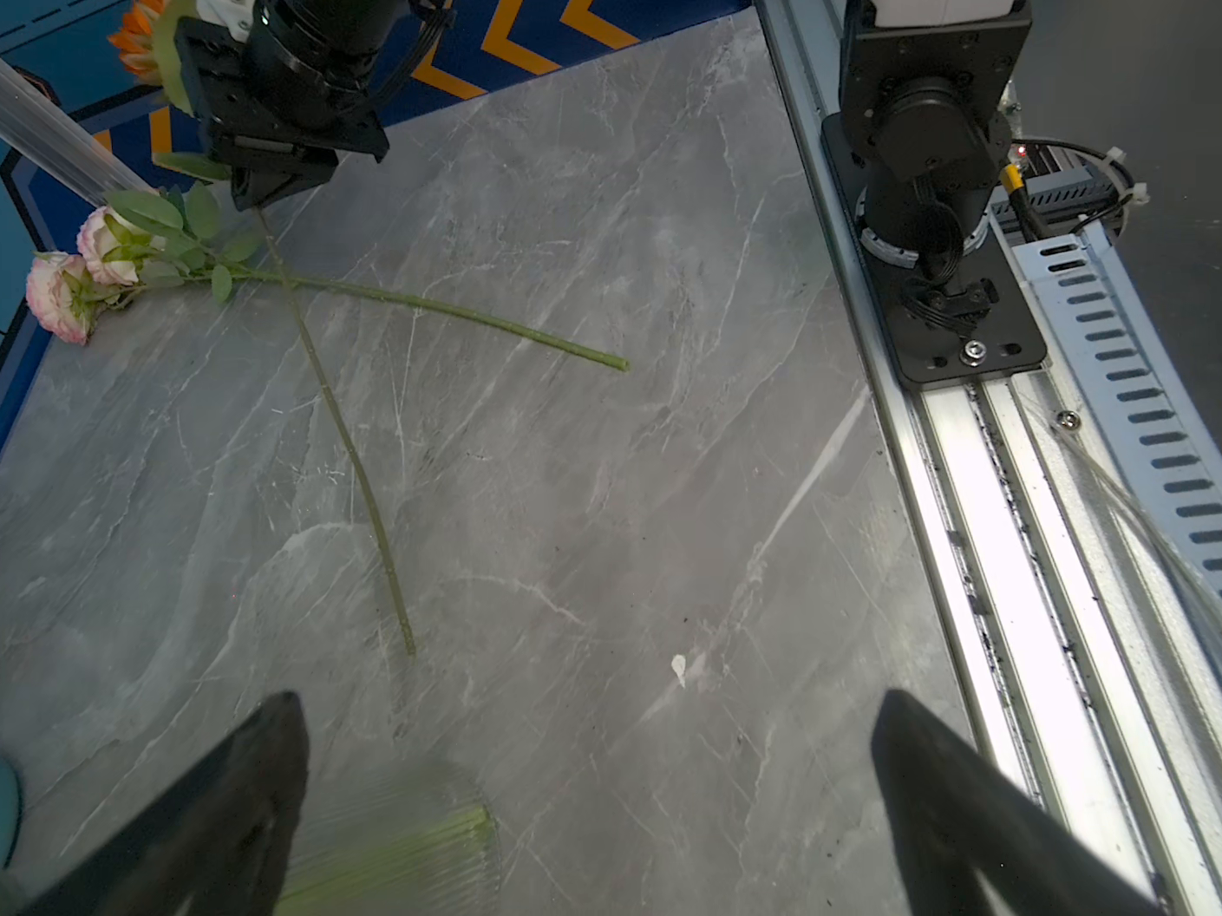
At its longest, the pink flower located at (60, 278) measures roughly 0.071 m.
